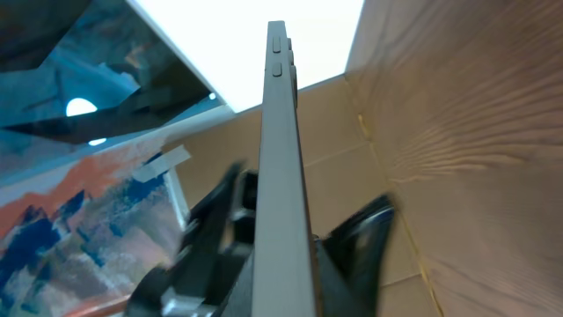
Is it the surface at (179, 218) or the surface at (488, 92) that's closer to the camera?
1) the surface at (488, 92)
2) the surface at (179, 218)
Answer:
1
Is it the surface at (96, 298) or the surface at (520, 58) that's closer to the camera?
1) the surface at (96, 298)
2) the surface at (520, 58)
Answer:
2
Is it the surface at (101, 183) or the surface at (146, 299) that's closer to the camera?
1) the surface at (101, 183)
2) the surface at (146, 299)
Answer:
2
